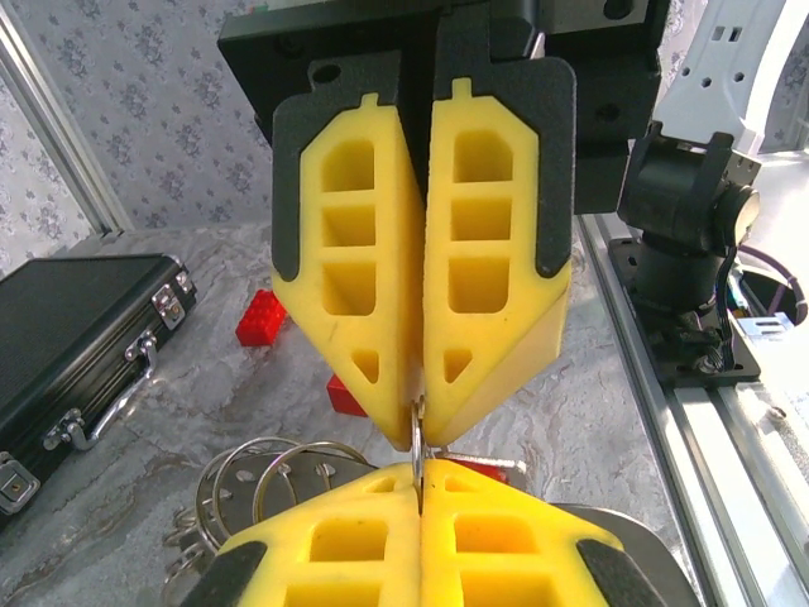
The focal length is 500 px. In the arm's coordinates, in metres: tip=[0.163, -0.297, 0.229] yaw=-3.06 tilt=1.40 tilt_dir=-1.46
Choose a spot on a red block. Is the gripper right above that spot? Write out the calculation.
Red block: pixel (266, 315)
Spot straight below the gripper: (417, 490)
Offset right in the image ≈ -0.176 m
Offset up in the image ≈ 0.324 m
Image right, in the arm's axes = (cos(yaw), sin(yaw)) = (cos(-3.06), sin(-3.06)) = (-0.997, -0.082)
Image up, in the arm's axes = (-sin(yaw), cos(yaw)) = (0.082, -0.997)
Move = offset right × image right + offset up × image up = -0.176 × (-0.997, -0.082) + 0.324 × (0.082, -0.997) = (0.202, -0.309) m
Goal = tip + move = (0.163, -0.297) + (0.202, -0.309) = (0.365, -0.606) m
Length of the move = √(0.202² + (-0.309)²) = 0.369 m
Lined up (within 0.02 m)? 0.369 ≥ 0.02, so no
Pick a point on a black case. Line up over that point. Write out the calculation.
Black case: pixel (85, 323)
Spot straight below the gripper: (417, 490)
Offset right in the image ≈ -0.312 m
Offset up in the image ≈ 0.278 m
Image right, in the arm's axes = (cos(yaw), sin(yaw)) = (cos(-3.06), sin(-3.06)) = (-0.997, -0.082)
Image up, in the arm's axes = (-sin(yaw), cos(yaw)) = (0.082, -0.997)
Move = offset right × image right + offset up × image up = -0.312 × (-0.997, -0.082) + 0.278 × (0.082, -0.997) = (0.334, -0.252) m
Goal = tip + move = (0.163, -0.297) + (0.334, -0.252) = (0.497, -0.549) m
Length of the move = √(0.334² + (-0.252)²) = 0.418 m
Already lined up (within 0.02 m)? 0.418 ≥ 0.02, so no
